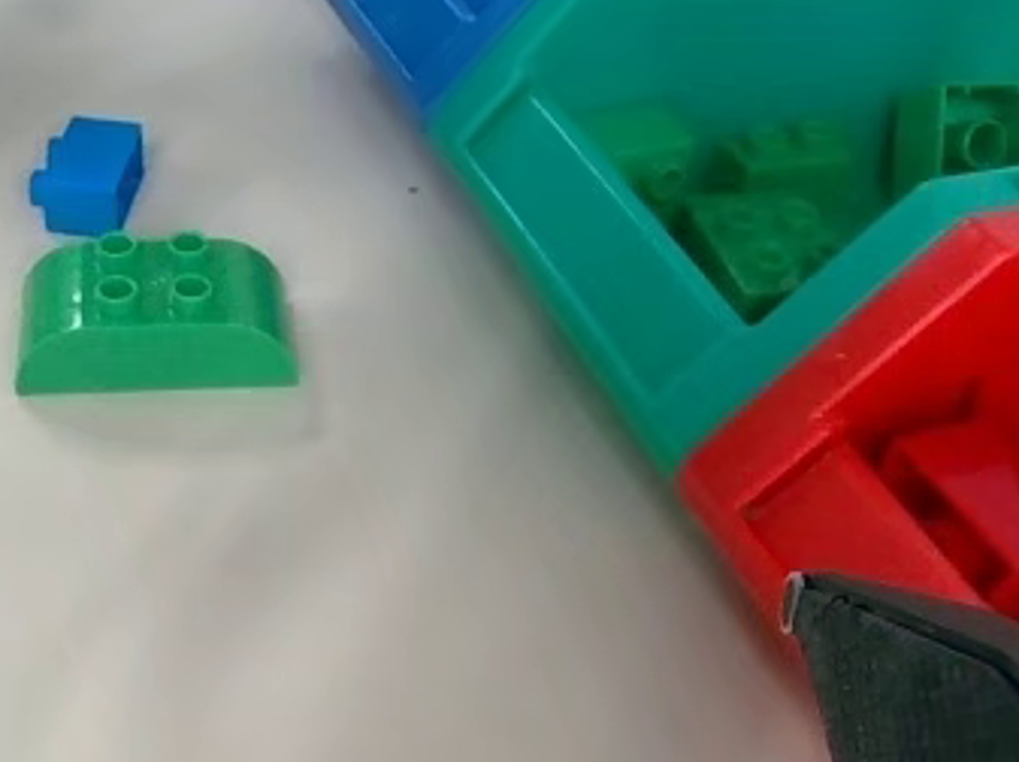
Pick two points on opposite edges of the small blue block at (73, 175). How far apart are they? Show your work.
True span ≈ 2.6 cm
Edge pixels: (31, 175), (140, 175)
Apparent span = 140 - 31 = 109 px
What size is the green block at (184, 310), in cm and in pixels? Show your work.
True span ≈ 5.6 cm
Edge pixels: (26, 315), (283, 307)
Apparent span = sqrt((283 - 26)^2 + (315 - 307)^2) = 257 px
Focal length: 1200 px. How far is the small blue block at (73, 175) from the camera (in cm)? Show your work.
Distance = focal length * true span / apparent span = 1200 * 2.6 / 109 = 28.6 cm
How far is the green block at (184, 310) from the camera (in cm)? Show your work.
Distance = focal length * true span / apparent span = 1200 * 5.6 / 257 = 26.1 cm
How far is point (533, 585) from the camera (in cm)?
23.5
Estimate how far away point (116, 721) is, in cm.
21.1
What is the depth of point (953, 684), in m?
0.08
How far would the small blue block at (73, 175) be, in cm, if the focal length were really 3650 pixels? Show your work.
Distance = focal length * true span / apparent span = 3650 * 2.6 / 109 = 87.1 cm
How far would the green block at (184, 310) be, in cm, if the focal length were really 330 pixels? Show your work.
Distance = focal length * true span / apparent span = 330 * 5.6 / 257 = 7.2 cm
